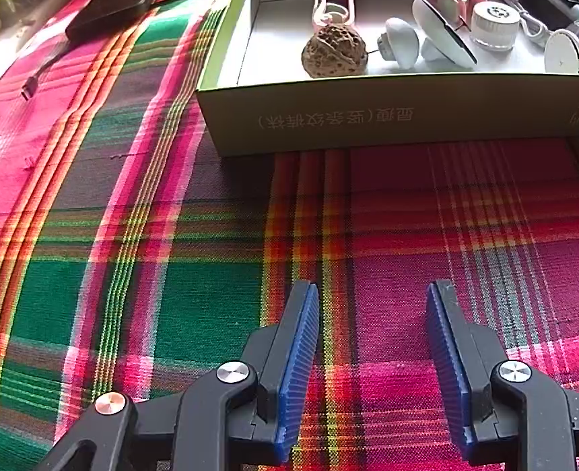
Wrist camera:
How far apart are pixel column 320, row 60 and pixel column 527, row 211 in real space, point to point?
Answer: 10.6 cm.
Please tell me the depth of pixel column 527, row 211 as seen from the camera.
Answer: 13.4 cm.
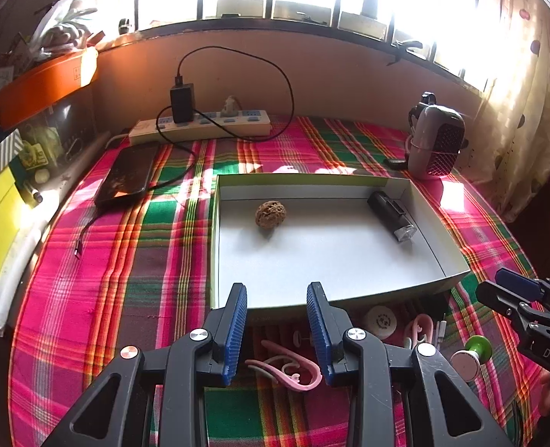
How far apart are pixel column 430, row 331 and pixel column 373, row 43 in real space, point to point?
Answer: 53.9 cm.
Please tell me the depth of pixel column 341, row 84 as seen from the camera.
Answer: 44.4 cm.
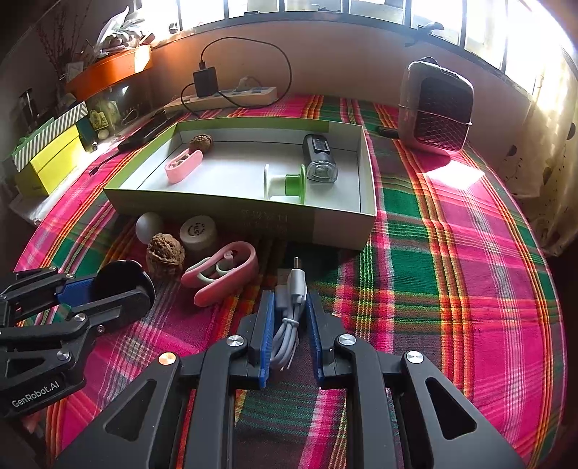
How far apart are pixel column 208, row 362 and pixel column 379, row 210 in real space, point to point?
Answer: 16.9 cm.
Please tell me the depth of pixel column 153, row 350 as seen from the camera.
Answer: 10.7 cm.
